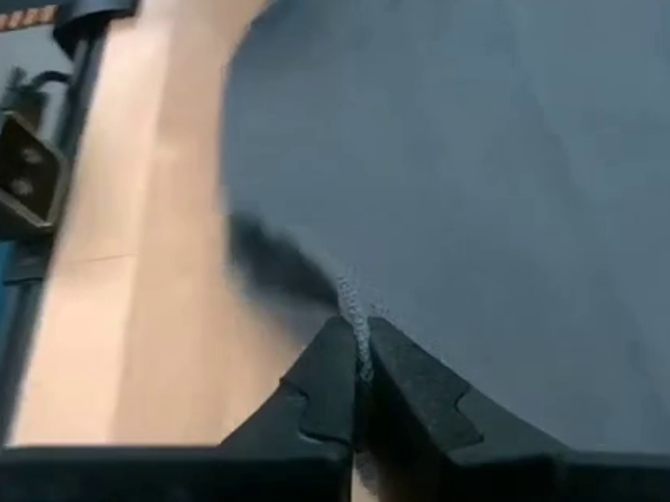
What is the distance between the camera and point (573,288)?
0.194 m
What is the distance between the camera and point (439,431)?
0.062 m
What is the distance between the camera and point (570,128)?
0.227 m
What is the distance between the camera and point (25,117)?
0.247 m
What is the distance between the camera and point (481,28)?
0.264 m
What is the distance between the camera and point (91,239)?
0.249 m
